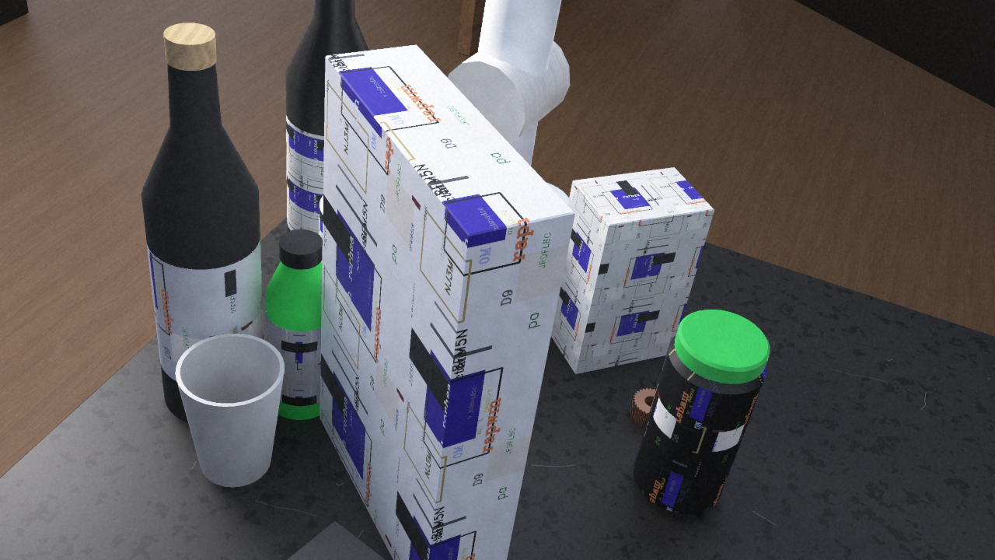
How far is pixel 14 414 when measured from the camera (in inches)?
62.32

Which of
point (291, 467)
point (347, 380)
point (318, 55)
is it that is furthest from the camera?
point (318, 55)

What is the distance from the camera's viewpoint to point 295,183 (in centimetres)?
88.0

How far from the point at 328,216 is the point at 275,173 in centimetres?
156.3

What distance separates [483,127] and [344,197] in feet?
0.376

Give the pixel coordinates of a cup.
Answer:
[232,427]

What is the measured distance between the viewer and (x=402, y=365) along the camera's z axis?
607 mm

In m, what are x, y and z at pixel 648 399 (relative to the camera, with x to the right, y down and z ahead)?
(0.123, 0.097, 0.842)

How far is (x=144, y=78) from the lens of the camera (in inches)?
95.67

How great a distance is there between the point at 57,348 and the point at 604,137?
1319 millimetres

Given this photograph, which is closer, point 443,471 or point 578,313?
point 443,471

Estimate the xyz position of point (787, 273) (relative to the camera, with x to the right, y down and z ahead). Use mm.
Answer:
(287, -7, 1025)

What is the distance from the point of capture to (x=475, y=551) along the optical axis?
2.158 feet

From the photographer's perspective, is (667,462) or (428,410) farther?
(667,462)

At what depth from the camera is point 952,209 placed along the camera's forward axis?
7.841 feet

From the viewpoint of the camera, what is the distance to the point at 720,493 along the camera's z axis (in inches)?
30.34

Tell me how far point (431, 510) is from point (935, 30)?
276.8 cm

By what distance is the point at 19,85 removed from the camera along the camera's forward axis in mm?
2340

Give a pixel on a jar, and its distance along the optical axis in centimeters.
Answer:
(700, 410), 69.7 centimeters
